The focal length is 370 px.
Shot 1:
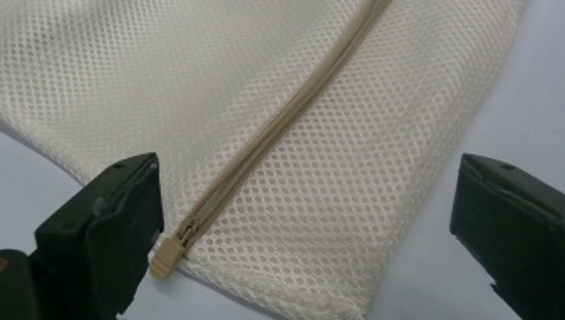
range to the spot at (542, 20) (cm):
20.9
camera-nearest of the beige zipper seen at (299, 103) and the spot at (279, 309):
spot at (279, 309)
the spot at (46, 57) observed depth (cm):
21.0
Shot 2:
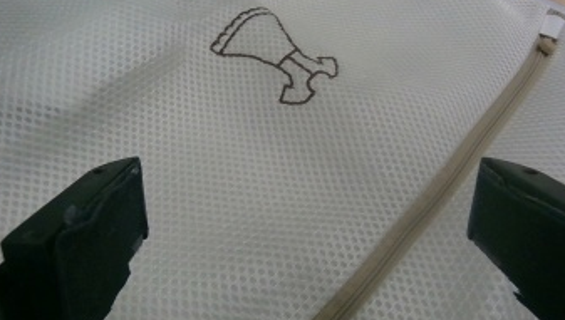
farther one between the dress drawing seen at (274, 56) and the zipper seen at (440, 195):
dress drawing
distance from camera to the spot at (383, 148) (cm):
19.6
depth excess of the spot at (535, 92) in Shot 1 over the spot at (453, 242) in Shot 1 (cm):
3.5
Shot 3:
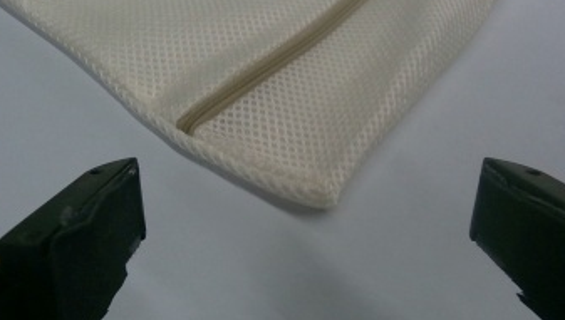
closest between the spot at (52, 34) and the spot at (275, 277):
spot at (275, 277)
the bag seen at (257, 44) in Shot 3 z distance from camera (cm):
19.8
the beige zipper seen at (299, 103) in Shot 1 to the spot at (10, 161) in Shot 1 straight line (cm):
15.9
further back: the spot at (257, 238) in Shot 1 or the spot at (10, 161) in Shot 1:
spot at (10, 161) in Shot 1
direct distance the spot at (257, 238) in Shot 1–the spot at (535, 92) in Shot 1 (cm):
15.7
